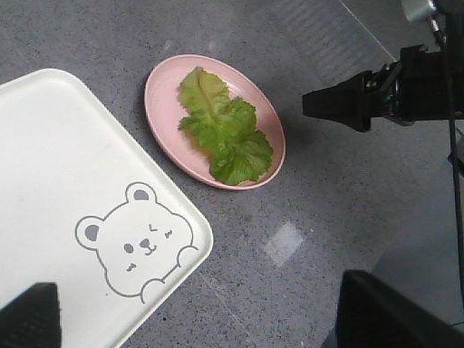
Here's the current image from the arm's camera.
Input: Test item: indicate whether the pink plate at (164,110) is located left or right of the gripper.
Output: left
